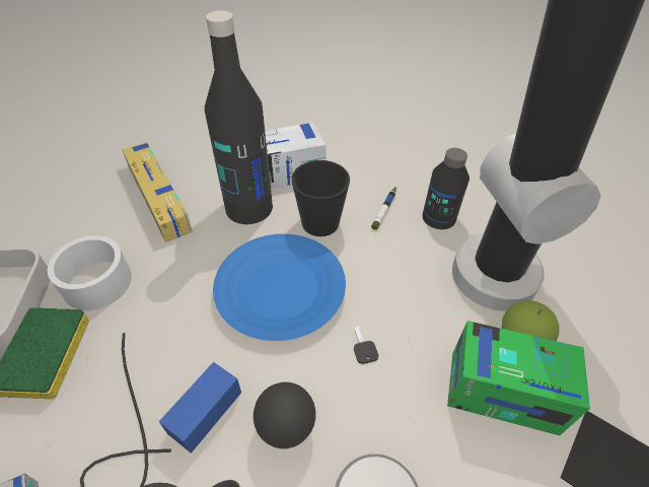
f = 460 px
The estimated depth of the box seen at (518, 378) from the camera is 18.6 in.
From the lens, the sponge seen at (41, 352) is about 21.5 in away.
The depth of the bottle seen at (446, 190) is 26.0 in.
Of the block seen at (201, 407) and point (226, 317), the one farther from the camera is point (226, 317).
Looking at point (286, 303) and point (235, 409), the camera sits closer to point (235, 409).
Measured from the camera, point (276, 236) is 26.9 in away.
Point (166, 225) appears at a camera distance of 26.5 in.
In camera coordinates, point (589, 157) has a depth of 33.2 in.
